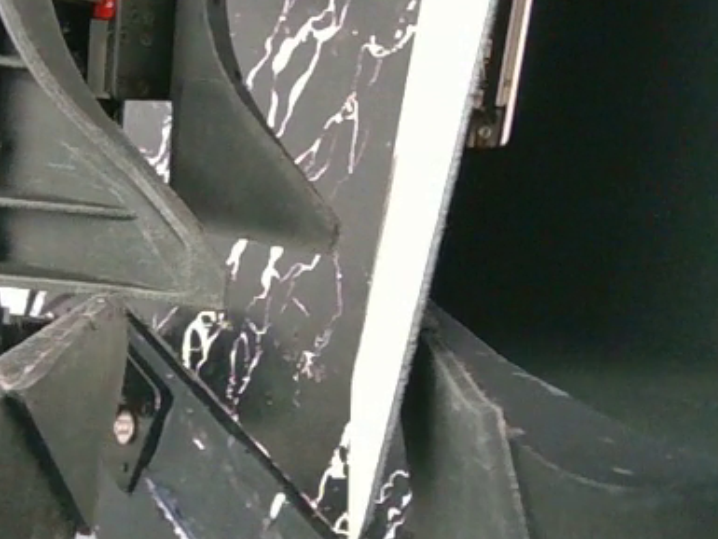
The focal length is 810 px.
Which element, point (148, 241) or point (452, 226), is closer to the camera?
point (148, 241)

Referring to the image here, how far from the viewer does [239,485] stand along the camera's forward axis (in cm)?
41.7

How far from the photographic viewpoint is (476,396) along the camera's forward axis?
0.313ft

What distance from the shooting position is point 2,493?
89 millimetres

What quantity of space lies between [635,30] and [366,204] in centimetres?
14.0

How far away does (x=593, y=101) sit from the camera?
29.9cm

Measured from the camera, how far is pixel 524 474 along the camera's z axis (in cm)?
7.6

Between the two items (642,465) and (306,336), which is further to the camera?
(306,336)

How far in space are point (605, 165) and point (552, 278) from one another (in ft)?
0.15

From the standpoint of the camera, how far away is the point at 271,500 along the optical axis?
39.7 centimetres

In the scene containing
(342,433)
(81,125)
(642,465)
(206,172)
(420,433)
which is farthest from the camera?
(342,433)

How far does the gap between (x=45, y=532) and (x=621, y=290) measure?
221mm

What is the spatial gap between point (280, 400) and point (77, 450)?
283mm

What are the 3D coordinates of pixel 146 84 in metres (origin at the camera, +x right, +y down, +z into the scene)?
(-0.081, -0.070, 0.299)

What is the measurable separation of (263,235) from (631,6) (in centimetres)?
16.0

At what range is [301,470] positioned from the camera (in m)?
0.38

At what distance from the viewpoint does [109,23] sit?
0.914ft

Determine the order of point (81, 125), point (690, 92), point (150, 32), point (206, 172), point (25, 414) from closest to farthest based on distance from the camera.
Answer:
1. point (25, 414)
2. point (81, 125)
3. point (690, 92)
4. point (150, 32)
5. point (206, 172)

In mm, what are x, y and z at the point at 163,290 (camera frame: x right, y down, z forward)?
(-55, 6, 222)

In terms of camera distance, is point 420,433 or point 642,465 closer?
point 642,465

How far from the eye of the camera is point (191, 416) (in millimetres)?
460

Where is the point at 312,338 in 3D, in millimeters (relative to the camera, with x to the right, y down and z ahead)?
(-23, 33, 391)

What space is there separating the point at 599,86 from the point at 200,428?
0.922 ft
